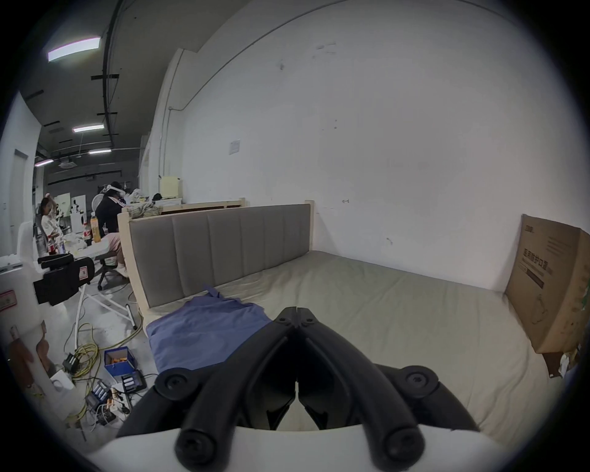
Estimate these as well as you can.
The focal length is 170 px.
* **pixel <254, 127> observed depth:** 5.2ft
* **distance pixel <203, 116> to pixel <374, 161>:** 9.7ft
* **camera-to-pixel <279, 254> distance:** 3.6ft
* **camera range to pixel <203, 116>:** 7.6ft
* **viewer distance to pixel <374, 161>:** 3.3ft
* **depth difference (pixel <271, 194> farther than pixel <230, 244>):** 2.6ft
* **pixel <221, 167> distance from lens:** 6.8ft
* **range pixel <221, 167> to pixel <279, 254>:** 5.5ft
